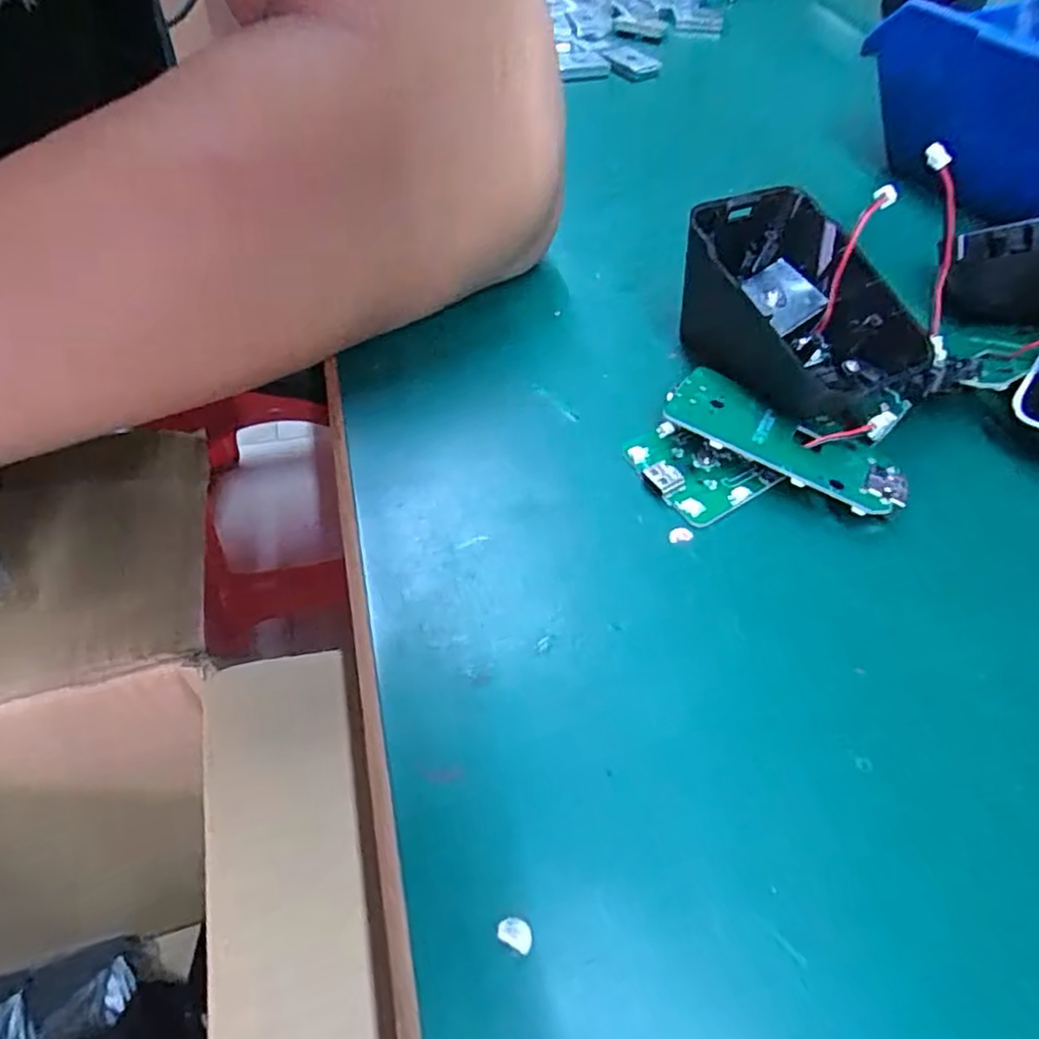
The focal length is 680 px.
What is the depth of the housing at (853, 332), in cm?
19.9
